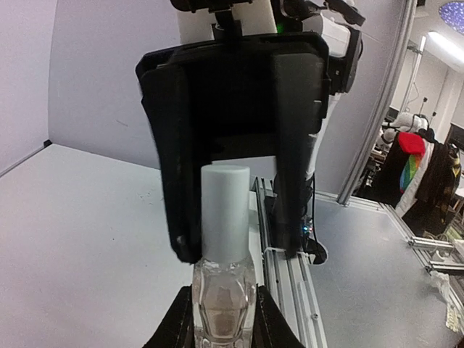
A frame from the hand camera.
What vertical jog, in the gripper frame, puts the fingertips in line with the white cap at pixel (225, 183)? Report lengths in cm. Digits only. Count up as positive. 5.2
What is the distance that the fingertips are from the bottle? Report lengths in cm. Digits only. 2.7
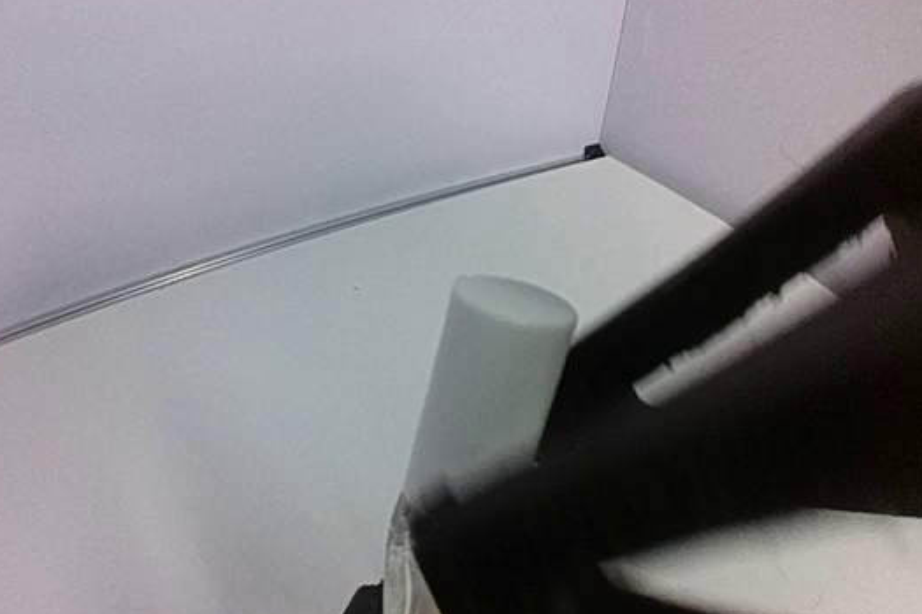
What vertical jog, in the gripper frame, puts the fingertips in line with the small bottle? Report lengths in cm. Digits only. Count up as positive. 5.7
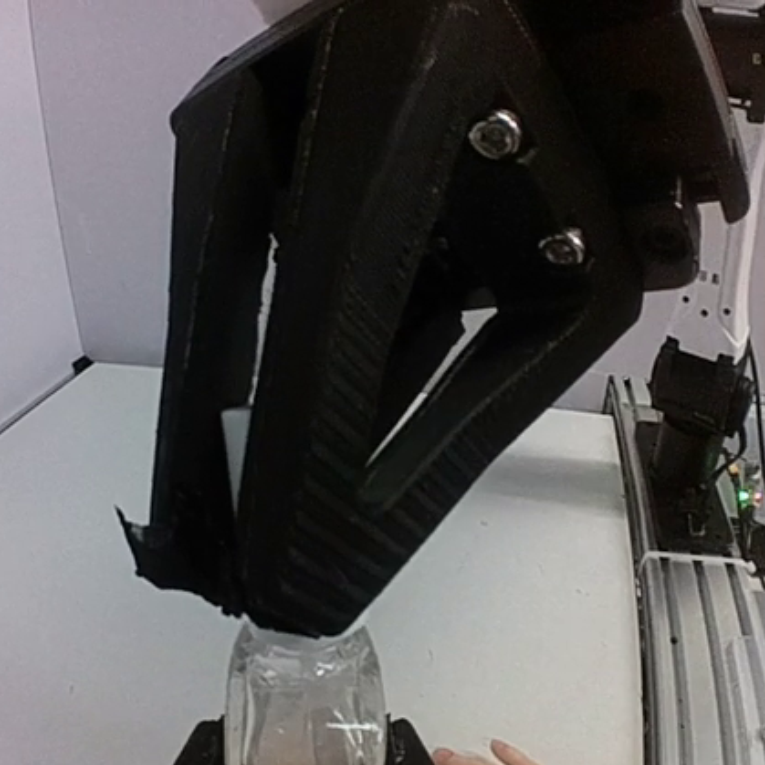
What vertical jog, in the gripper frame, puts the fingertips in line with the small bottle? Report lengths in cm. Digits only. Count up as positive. 2.1
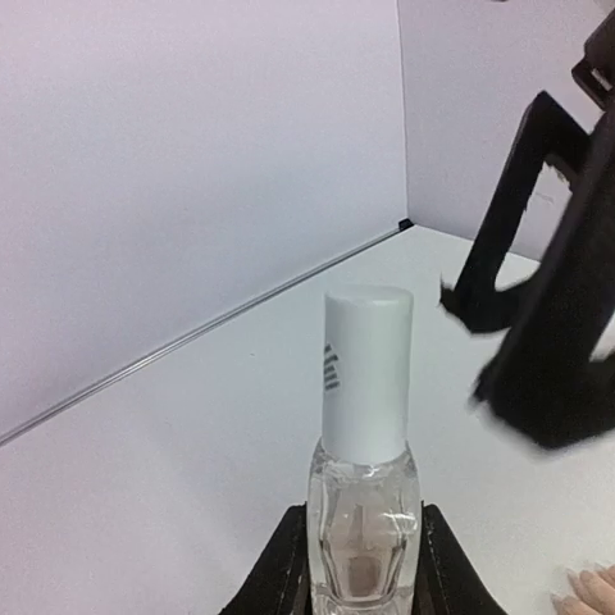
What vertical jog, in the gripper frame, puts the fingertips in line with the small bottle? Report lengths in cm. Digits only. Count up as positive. 2.5
